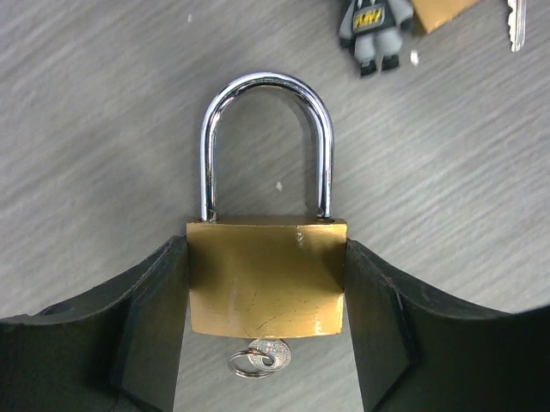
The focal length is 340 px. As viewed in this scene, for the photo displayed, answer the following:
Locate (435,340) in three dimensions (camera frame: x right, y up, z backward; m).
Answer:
(0.031, -0.026, -0.065)

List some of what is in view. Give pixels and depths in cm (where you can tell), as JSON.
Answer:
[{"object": "brass padlock", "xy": [266, 279], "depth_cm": 13.8}, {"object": "key ring", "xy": [258, 356]}, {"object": "figurine", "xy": [375, 30], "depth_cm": 12.5}]

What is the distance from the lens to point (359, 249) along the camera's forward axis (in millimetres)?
130

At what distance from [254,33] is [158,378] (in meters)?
0.132

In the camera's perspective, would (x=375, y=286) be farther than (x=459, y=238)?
No

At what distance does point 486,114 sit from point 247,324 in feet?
0.461

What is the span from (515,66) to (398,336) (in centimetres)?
13.7

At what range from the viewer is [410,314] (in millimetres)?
77

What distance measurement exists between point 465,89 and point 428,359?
4.98 inches

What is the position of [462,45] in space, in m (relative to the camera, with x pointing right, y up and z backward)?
(0.081, 0.070, -0.144)

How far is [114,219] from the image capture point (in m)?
0.148

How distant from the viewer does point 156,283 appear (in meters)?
0.098

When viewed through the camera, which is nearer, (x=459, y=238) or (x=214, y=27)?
(x=214, y=27)

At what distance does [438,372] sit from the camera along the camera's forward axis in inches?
2.53

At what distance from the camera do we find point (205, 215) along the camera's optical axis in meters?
0.143

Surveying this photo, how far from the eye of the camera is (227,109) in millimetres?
141

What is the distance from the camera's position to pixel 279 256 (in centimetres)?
13.6

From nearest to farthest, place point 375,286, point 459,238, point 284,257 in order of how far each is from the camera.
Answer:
point 375,286, point 284,257, point 459,238
